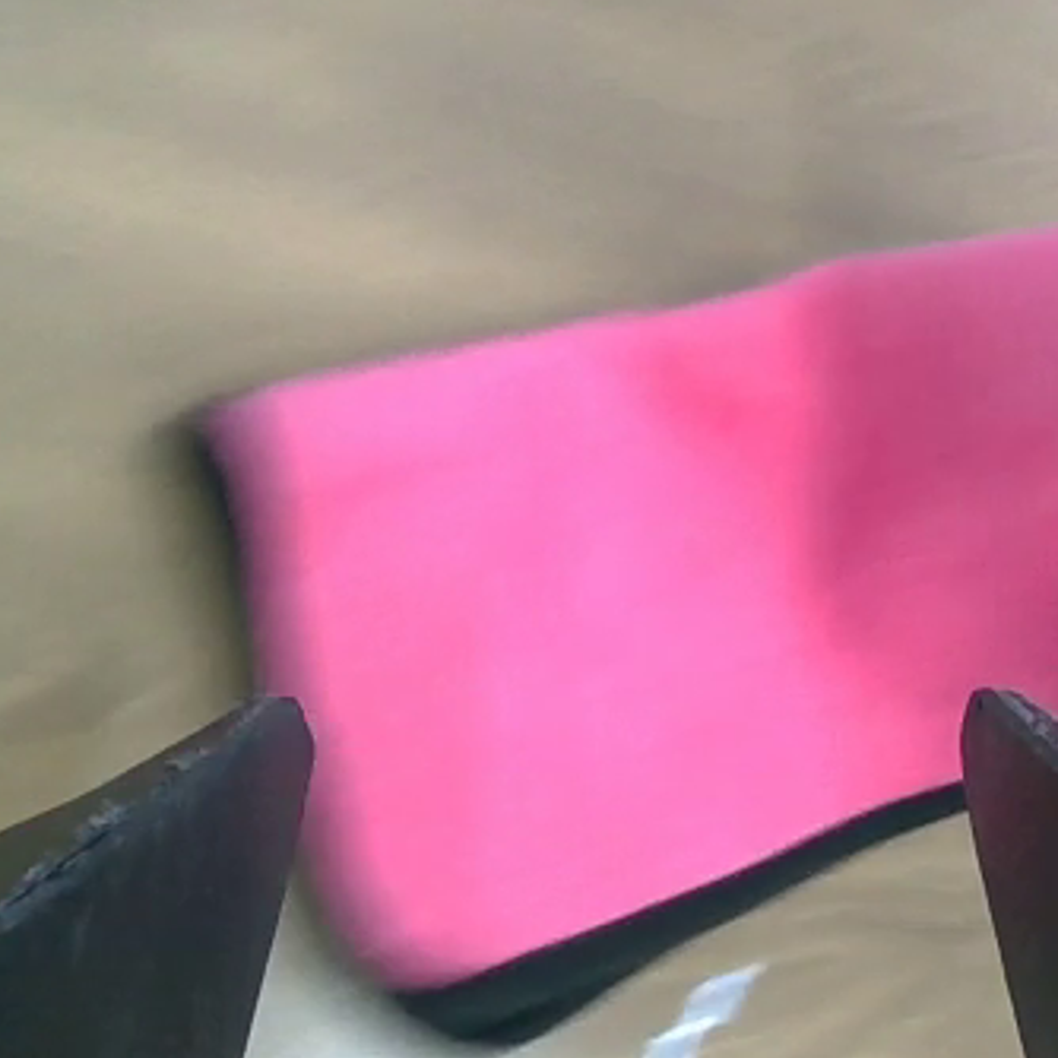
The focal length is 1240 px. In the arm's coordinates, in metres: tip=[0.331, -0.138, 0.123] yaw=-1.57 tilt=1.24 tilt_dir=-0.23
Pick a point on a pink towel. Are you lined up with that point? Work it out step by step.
Pink towel: at (638, 600)
Going straight down, the gripper lands at: (302, 816)
Offset right in the image ≈ 0.079 m
Offset up in the image ≈ 0.056 m
Image right, in the arm's axes = (cos(yaw), sin(yaw)) = (cos(-1.57), sin(-1.57)) = (0.001, -1.000)
Image up, in the arm's axes = (-sin(yaw), cos(yaw)) = (1.000, 0.001)
Move = offset right × image right + offset up × image up = 0.079 × (0.001, -1.000) + 0.056 × (1.000, 0.001) = (0.056, -0.079) m
New position = tip + move = (0.331, -0.138) + (0.056, -0.079) = (0.387, -0.217) m
Distance to move = √(0.056² + (-0.079)²) = 0.097 m
Lined up (within 0.02 m)? 0.097 ≥ 0.02, so no
